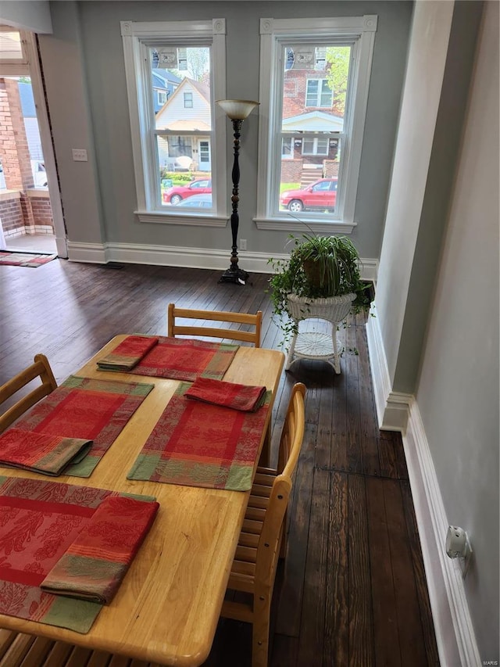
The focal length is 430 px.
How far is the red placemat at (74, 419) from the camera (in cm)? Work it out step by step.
Edge pixels: (133, 382), (65, 475)
Actual span ~ 32.9 cm
Span in pixels = sqrt((133 - 65)**2 + (475 - 382)**2) = 115 px
Distance = focal length * actual span / span in pixels = 430 * 32.9 / 115 = 123.0 cm
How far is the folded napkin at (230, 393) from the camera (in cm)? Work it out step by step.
Edge pixels: (186, 390), (262, 401)
Actual span ~ 23.4 cm
Span in pixels = sqrt((262 - 186)**2 + (401 - 390)**2) = 77 px
Distance = focal length * actual span / span in pixels = 430 * 23.4 / 77 = 130.7 cm
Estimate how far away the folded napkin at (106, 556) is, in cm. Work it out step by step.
Edge pixels: (130, 497), (74, 597)
Actual span ~ 21.2 cm
Span in pixels = sqrt((130 - 74)**2 + (597 - 497)**2) = 115 px
Distance = focal length * actual span / span in pixels = 430 * 21.2 / 115 = 79.3 cm
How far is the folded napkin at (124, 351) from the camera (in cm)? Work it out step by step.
Edge pixels: (98, 368), (157, 337)
Actual span ~ 24.0 cm
Span in pixels = sqrt((157 - 98)**2 + (368 - 337)**2) = 67 px
Distance = focal length * actual span / span in pixels = 430 * 24.0 / 67 = 154.0 cm
